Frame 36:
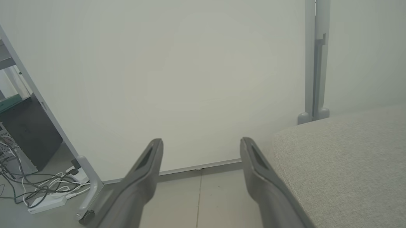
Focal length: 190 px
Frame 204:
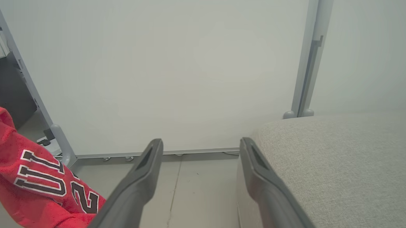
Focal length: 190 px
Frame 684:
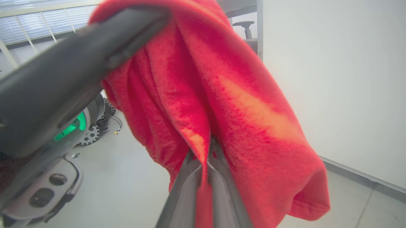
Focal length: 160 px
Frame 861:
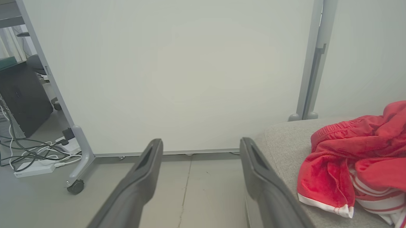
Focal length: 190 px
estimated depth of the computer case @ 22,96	133 cm.
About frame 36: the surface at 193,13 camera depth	60 cm.
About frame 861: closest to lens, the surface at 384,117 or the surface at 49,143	The surface at 384,117.
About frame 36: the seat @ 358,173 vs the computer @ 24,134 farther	The computer.
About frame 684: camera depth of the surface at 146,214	60 cm.
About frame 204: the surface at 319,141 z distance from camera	36 cm.
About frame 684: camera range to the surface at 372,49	31 cm.
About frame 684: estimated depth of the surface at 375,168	44 cm.
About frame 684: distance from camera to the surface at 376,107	36 cm.
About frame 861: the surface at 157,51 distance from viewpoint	70 cm.
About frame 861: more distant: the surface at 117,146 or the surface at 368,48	The surface at 117,146.
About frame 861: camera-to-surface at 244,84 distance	75 cm.
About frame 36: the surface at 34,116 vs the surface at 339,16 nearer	The surface at 339,16.
